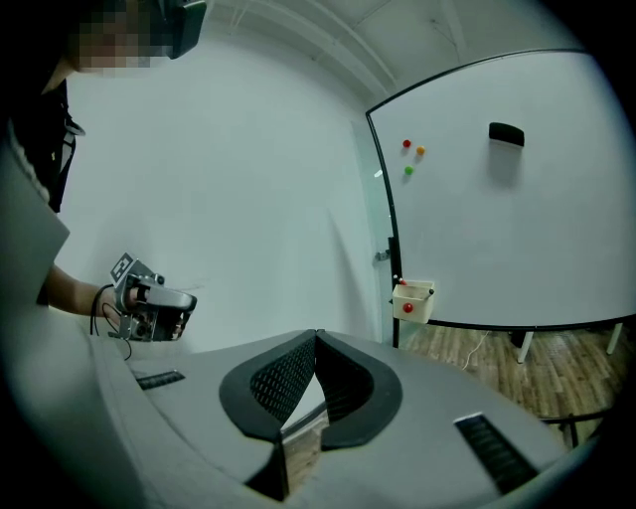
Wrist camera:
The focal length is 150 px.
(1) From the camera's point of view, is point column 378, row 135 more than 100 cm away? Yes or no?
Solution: No.
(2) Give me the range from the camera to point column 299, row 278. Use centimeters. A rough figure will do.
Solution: ~76 cm.
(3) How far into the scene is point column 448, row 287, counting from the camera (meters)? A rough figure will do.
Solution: ~0.39 m.
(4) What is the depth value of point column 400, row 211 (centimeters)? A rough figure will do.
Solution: ~49 cm.
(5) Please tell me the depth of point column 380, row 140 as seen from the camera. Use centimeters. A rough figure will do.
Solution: ~50 cm.
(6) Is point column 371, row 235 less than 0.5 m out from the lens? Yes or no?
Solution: No.
